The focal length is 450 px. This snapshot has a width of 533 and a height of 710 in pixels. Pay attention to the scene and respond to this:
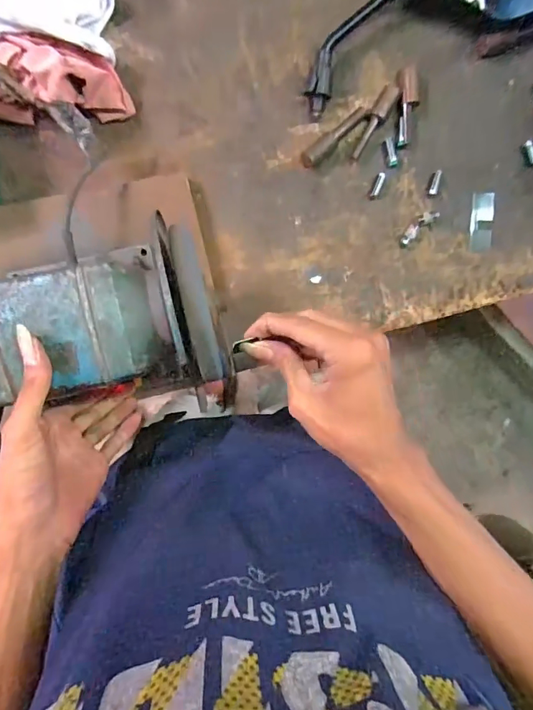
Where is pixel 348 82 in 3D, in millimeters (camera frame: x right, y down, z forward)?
(88, -293, 489)

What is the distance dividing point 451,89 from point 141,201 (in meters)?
0.35

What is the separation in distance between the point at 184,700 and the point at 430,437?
121.5cm

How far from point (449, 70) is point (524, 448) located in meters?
1.19

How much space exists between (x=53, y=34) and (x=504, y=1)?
0.48m

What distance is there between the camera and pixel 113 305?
311 mm

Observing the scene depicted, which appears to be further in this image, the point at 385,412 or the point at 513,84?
the point at 513,84

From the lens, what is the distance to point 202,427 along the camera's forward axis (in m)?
0.43

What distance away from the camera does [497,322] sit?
4.092 ft

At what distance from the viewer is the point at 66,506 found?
1.046 feet

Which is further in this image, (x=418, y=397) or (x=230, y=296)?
(x=418, y=397)

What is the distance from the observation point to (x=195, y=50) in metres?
0.46

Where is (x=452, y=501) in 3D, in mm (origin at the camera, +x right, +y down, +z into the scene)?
(127, 100, 310)

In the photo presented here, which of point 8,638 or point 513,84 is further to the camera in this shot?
point 513,84

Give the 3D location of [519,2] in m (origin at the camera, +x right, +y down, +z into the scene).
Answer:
(0.277, -0.386, 0.498)

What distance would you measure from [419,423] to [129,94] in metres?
1.09

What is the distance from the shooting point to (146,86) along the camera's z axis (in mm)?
458

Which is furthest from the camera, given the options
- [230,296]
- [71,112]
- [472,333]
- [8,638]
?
[472,333]

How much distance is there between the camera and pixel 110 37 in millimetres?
448

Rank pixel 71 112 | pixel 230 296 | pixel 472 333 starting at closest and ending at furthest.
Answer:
pixel 71 112 < pixel 230 296 < pixel 472 333

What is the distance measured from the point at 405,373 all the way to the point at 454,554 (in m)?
0.98

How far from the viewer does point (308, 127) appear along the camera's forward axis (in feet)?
1.56

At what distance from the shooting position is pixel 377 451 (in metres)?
0.29
